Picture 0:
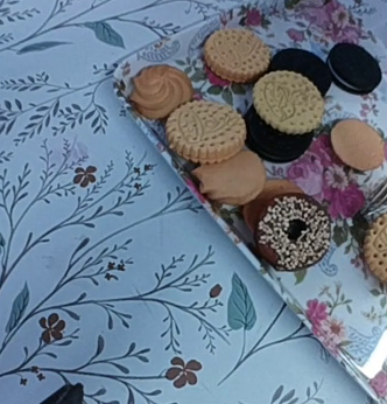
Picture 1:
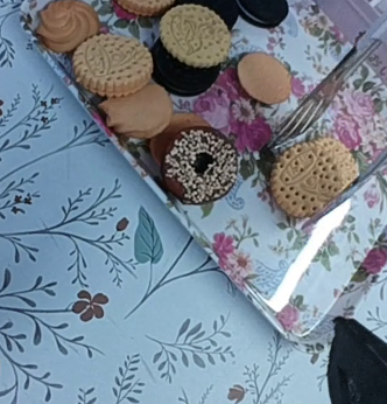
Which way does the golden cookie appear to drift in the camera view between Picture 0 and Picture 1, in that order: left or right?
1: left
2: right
1

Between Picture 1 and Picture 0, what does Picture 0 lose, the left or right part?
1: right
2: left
1

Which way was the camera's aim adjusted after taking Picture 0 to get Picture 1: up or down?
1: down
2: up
1

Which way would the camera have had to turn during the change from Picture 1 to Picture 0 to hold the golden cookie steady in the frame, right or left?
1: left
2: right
2

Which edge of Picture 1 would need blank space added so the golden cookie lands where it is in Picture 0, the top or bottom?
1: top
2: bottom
1

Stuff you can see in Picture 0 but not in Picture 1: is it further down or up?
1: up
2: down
1

